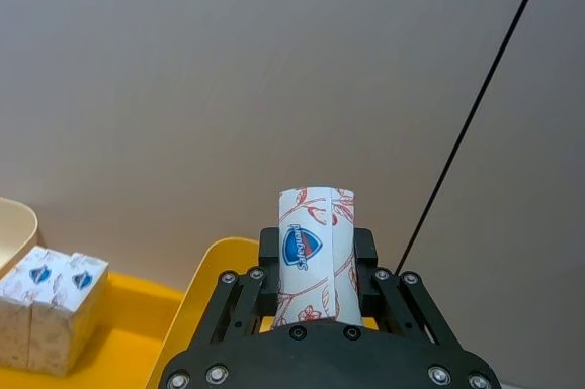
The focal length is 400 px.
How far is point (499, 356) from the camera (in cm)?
45.9
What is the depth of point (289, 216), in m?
0.16
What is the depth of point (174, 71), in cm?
34.7
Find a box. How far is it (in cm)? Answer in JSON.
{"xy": [66, 310], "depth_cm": 32.2}
